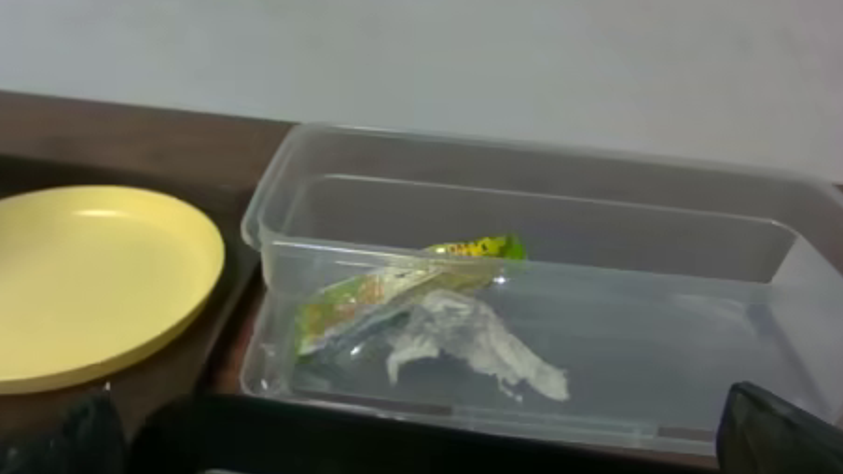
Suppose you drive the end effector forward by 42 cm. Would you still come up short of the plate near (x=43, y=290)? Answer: No
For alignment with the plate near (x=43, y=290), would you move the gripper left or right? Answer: Left
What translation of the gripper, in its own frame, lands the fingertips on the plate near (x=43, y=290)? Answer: 21.7 cm to the left, 11.4 cm down and 23.3 cm forward
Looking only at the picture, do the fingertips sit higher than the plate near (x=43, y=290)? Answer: No
